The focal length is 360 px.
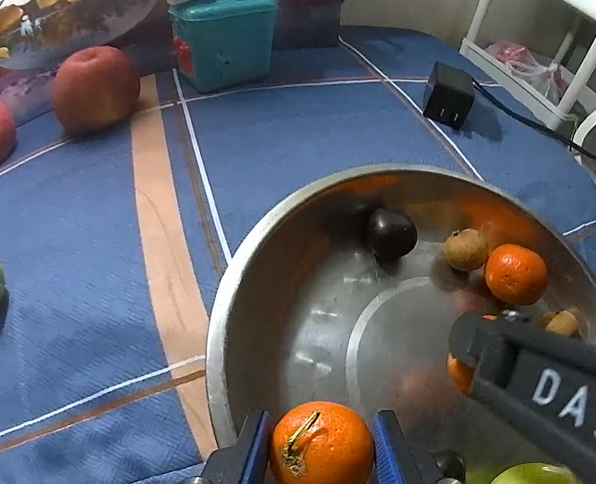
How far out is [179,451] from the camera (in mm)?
129

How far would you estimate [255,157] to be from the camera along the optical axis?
0.238m

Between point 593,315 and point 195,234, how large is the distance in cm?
24.3

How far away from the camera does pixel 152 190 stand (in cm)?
21.5

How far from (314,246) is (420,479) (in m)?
0.129

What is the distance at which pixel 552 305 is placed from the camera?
7.21 inches

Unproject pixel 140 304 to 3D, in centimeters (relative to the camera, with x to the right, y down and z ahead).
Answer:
(-8.0, 2.8, 16.8)

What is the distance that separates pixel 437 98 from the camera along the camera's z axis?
27.8 cm

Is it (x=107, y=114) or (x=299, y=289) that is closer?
(x=299, y=289)

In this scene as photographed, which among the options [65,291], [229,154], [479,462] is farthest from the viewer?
[229,154]

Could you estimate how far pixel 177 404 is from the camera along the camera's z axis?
14.1 centimetres

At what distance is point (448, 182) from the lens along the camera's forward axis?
0.659ft

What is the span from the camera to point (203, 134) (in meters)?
0.252

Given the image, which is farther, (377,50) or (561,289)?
(377,50)

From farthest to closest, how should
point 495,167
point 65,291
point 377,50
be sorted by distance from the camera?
point 377,50, point 495,167, point 65,291

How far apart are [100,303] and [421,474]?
0.168m

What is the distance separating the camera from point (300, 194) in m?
0.177

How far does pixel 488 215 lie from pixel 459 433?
13.2cm

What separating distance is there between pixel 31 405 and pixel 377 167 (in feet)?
0.737

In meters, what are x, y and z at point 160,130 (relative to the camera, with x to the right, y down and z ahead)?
(-0.105, -0.090, 0.255)

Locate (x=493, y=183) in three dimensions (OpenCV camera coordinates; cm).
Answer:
(15.1, -5.3, 25.3)

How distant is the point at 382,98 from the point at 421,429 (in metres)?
0.276
